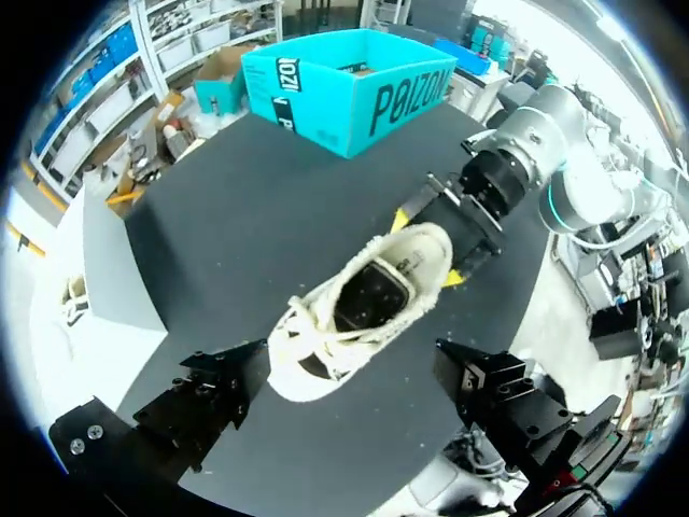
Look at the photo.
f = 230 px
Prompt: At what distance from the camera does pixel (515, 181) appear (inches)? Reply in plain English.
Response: It's roughly 6.7in from the lens.

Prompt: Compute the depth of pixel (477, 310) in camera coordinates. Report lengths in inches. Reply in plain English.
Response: The depth is 11.1in.

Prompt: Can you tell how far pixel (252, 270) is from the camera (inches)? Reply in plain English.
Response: Close to 10.8in.

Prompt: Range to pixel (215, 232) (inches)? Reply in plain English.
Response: That's 11.4in.

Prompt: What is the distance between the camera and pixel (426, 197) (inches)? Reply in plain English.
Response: The depth is 10.3in.

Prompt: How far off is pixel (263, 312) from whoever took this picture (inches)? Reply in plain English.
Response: 10.2in.

